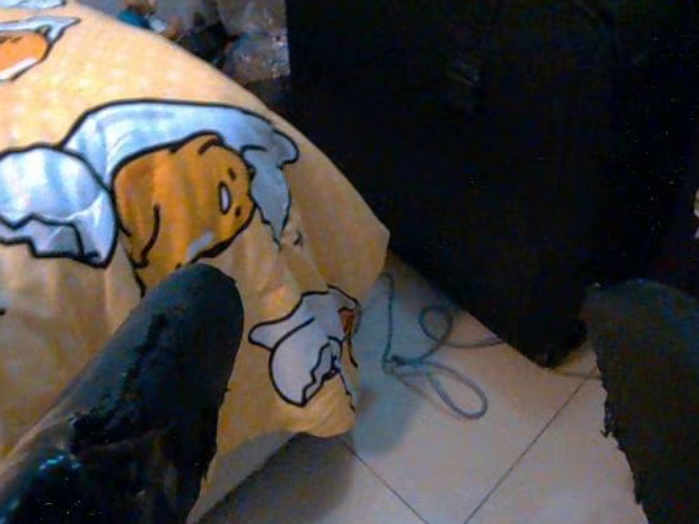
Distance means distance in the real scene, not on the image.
The point at <538, 389> lies at a distance from the point at <356, 292> of about 346 mm.
The point at <133, 432> lies at a distance from the point at <287, 222> of about 514 mm.
Between the point at <16, 150> and the point at <538, 389>, the object deeper in the scene is the point at <538, 389>.
From the point at <16, 150> to the point at <426, 487> it is 648 mm.
The picture puts the point at <133, 432> at a depth of 62 mm.
The camera sees the point at <426, 487> at a depth of 763 mm.
The picture puts the point at <287, 222> at a depth of 571 mm.
The camera depth at the point at <356, 453> is 812 mm.
